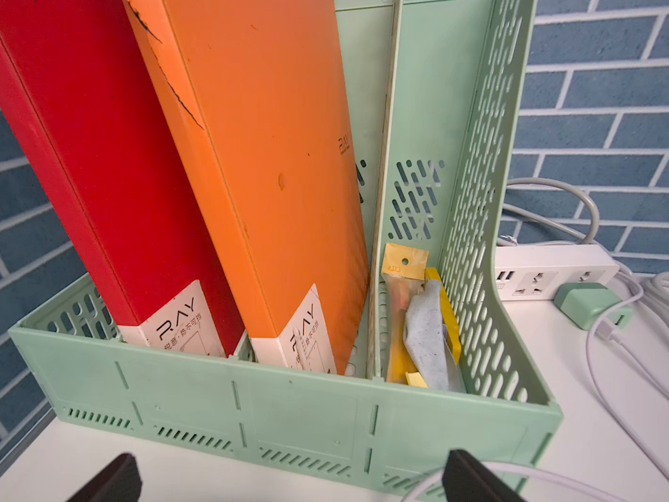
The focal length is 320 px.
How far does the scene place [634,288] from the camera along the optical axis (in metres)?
0.40

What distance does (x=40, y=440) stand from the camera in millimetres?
207

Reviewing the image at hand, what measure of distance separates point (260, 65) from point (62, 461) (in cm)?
28.4

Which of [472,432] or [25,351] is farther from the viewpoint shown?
[25,351]

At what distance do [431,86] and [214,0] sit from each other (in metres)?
0.24

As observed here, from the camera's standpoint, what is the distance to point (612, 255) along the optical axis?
0.49 metres

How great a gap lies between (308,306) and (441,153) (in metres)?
0.23

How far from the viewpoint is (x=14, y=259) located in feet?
0.82

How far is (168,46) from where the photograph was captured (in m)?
0.12

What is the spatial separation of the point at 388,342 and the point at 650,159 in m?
0.39

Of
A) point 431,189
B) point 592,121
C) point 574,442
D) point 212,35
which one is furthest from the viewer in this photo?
point 592,121

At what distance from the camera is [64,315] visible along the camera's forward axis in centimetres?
22.8

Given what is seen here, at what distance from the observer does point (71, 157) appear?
14.7 centimetres

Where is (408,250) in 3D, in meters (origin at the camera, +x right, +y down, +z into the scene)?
(0.087, 0.002, 0.406)

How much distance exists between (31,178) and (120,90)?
186mm

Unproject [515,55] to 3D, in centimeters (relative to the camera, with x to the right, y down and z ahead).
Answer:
(12.4, -12.6, 25.2)

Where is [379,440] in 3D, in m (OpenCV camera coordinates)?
(0.024, 0.100, 0.177)

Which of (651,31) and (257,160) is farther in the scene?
(651,31)

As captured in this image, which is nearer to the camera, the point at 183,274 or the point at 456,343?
the point at 183,274

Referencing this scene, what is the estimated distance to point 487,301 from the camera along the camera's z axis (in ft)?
0.82

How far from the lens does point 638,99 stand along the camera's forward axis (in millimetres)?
412

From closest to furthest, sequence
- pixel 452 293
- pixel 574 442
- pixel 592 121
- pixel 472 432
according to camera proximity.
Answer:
pixel 472 432
pixel 574 442
pixel 452 293
pixel 592 121

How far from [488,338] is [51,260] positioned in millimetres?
400
